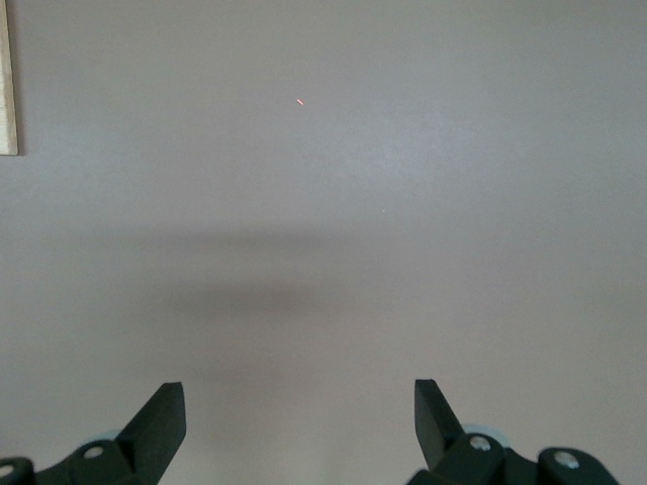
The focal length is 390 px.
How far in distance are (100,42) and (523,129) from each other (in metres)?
0.604

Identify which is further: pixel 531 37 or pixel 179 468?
pixel 179 468

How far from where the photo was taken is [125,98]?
1.810 ft

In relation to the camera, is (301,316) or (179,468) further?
(179,468)

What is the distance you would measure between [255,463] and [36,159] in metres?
0.576

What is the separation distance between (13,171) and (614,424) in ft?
3.257

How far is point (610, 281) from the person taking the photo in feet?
1.884

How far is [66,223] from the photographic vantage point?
0.581 meters

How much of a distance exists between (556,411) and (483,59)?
542 mm

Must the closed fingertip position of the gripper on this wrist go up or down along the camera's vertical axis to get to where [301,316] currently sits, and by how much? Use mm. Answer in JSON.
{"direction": "down", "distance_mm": 51}

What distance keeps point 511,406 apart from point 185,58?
2.333ft

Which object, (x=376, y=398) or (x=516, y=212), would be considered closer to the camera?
(x=516, y=212)

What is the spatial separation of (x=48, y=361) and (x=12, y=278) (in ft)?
0.461

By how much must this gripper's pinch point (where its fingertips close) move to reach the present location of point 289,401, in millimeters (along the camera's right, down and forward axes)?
(-47, 189, 452)

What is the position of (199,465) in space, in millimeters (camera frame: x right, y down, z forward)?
(-207, 363, 636)

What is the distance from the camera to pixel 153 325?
1.976 feet

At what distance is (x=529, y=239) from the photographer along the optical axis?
568 mm

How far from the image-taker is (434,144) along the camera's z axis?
0.552m

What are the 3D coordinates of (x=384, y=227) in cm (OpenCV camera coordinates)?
(8.5, -2.4, 57.1)

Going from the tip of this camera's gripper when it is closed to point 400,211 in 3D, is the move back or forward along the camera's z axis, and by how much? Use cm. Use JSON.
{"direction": "forward", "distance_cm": 40.3}

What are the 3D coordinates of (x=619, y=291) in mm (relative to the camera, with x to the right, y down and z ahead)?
(436, 71, 576)

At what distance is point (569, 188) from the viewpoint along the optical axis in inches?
21.88

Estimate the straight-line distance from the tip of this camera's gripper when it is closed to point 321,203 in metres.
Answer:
0.421

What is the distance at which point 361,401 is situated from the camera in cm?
61.3

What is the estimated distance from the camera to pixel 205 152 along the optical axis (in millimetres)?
561
